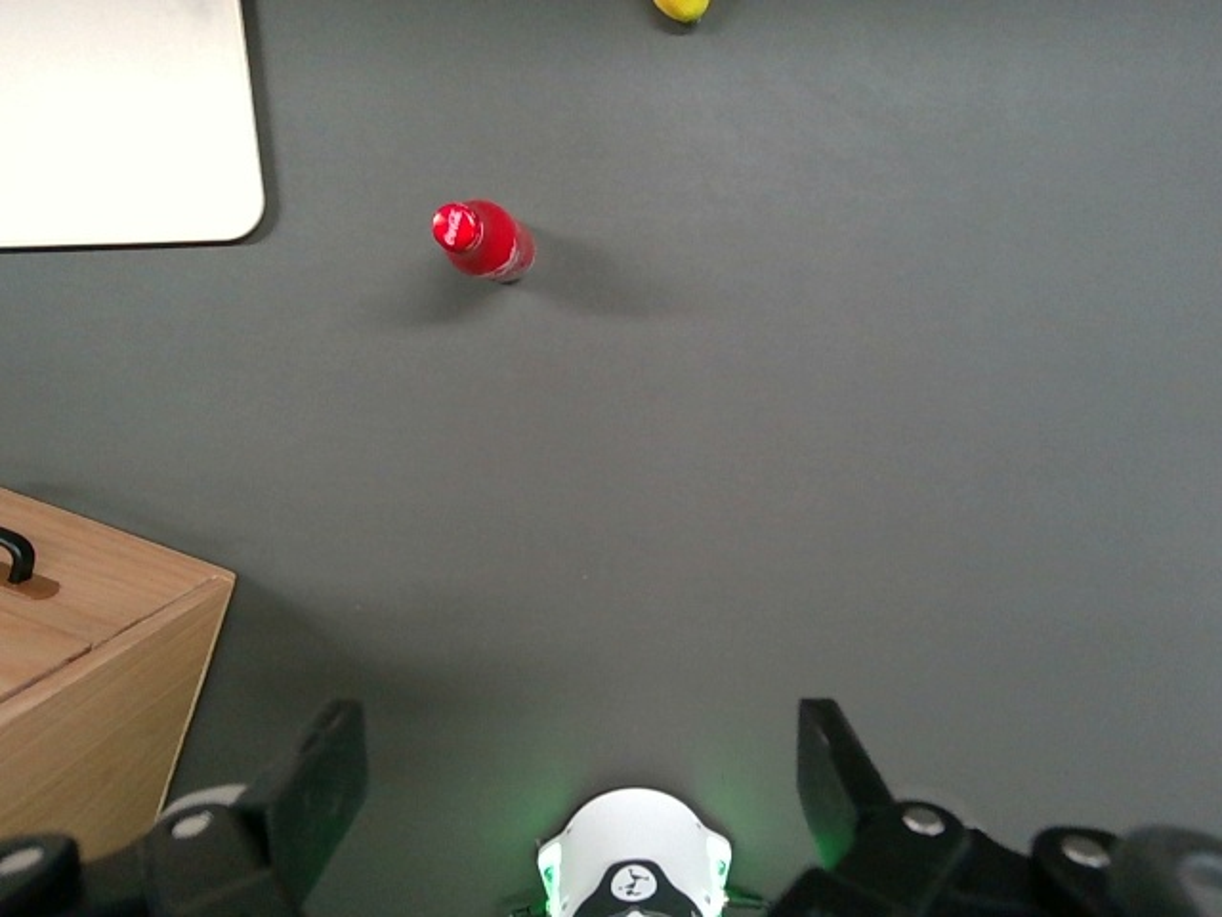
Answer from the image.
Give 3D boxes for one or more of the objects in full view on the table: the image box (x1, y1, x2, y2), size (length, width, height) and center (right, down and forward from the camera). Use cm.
1. red bottle: [433, 201, 535, 283]; [4.9, 4.6, 17.8]; [-8.6, -15.9, 54.6] cm

